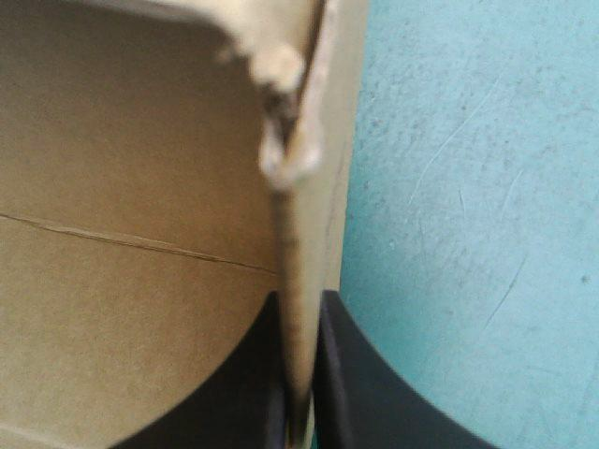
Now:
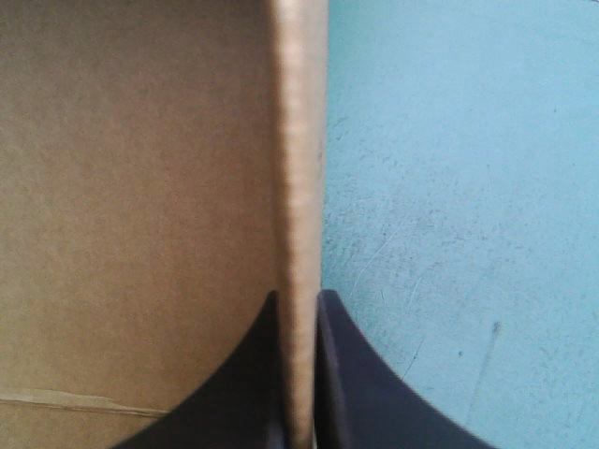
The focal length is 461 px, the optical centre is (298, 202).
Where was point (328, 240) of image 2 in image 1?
[375, 122]
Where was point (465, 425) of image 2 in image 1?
[590, 382]
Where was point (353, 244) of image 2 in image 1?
[415, 125]
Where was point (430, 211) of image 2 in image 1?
[538, 69]
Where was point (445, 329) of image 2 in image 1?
[559, 245]
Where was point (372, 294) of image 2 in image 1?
[444, 196]
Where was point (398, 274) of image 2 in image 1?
[485, 166]
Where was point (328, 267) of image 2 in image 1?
[379, 161]
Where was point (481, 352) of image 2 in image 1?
out of view
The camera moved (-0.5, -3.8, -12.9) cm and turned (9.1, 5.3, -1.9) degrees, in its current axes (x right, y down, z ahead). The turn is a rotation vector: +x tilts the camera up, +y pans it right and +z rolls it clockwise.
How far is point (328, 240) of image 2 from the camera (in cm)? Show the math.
In image 1: (375, 122)
Lens distortion: small
Corrected for the turn = (375, 122) rotated by (-9.1, -5.3, 1.9) degrees = (332, 198)
Shift in y = 198 - 240 = -42 px
Pixels from centre = 198 - 202 = -4 px
Depth = (focal length * move down - pixels from centre * move ahead) / shift = (461 * (-3.8) - (-4) * (-12.9)) / (-42) = (-1751.8 - 51.6) / (-42) = -1803.4 / (-42) = 42.9 cm
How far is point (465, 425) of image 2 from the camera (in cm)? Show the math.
In image 1: (590, 382)
Lens distortion: small
Corrected for the turn = (590, 382) rotated by (-9.1, -5.3, 1.9) degrees = (546, 470)
Shift in x = 546 - 465 = 81 px
Pixels from centre = 546 - 298 = 248 px
Depth = (focal length * move right - pixels from centre * move ahead) / shift = (461 * (-0.5) - 248 * (-12.9)) / 81 = (-230.5 - (-3199.2)) / 81 = 2968.7 / 81 = 36.7 cm
